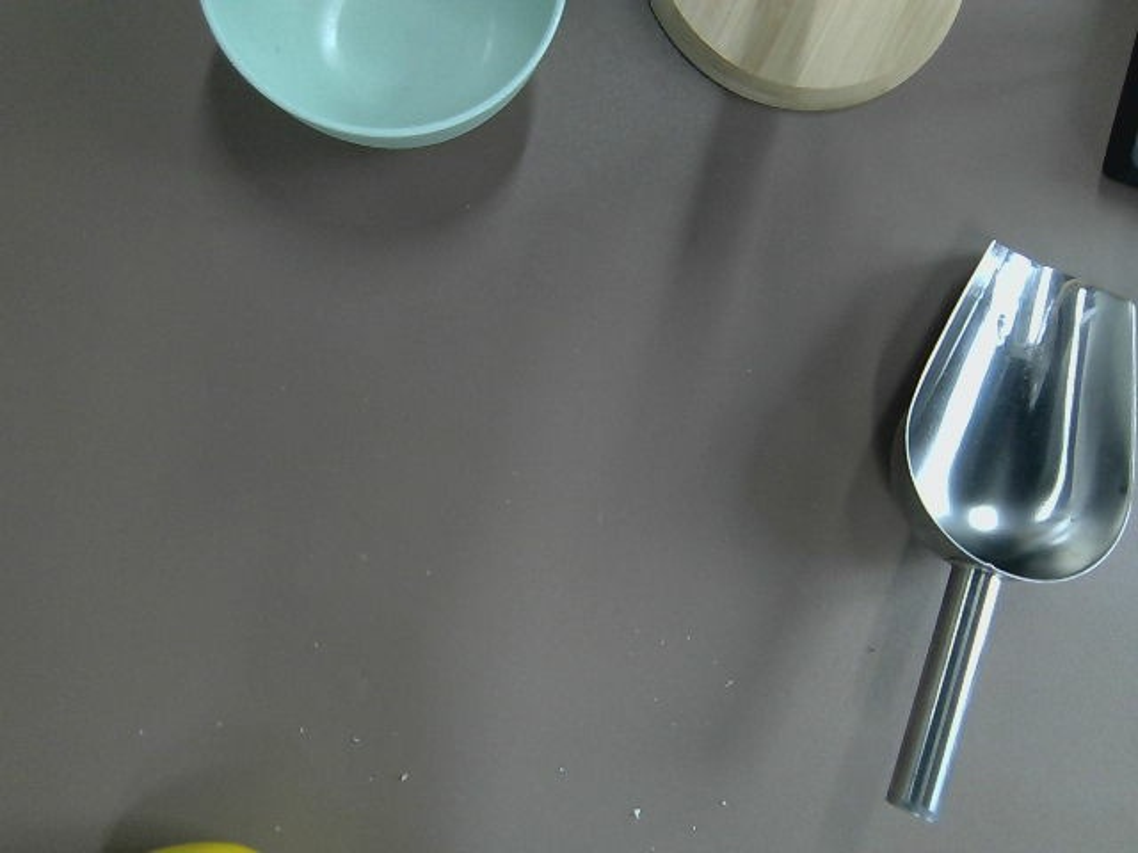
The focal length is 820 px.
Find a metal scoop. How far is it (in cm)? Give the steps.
Position in the image: (1014, 461)
Edge pixels: (910, 712), (1092, 289)
Span in the image = sqrt((1092 - 910)**2 + (712 - 289)**2) = 460 px
Real span ~ 19.6 cm
Depth = focal length * real span / span in the image = 820 * 19.6 / 460 = 34.9 cm
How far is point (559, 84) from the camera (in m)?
0.355
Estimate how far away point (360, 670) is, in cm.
33.6
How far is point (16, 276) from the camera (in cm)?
33.4
